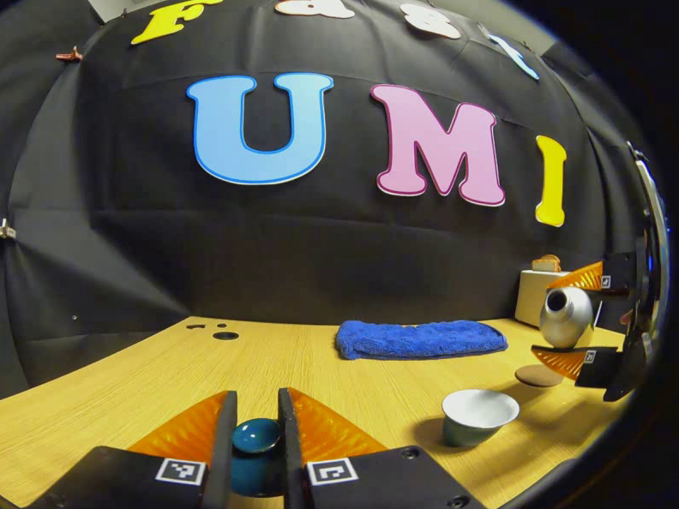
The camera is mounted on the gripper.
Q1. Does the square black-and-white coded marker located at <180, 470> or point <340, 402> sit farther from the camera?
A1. point <340, 402>

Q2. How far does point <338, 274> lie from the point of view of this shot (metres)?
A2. 0.635 metres

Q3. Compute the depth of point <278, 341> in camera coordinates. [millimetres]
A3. 526 millimetres

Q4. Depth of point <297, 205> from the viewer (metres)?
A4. 0.585 metres

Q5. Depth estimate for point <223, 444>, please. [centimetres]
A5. 7.3 centimetres

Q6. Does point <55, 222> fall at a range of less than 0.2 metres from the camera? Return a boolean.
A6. false

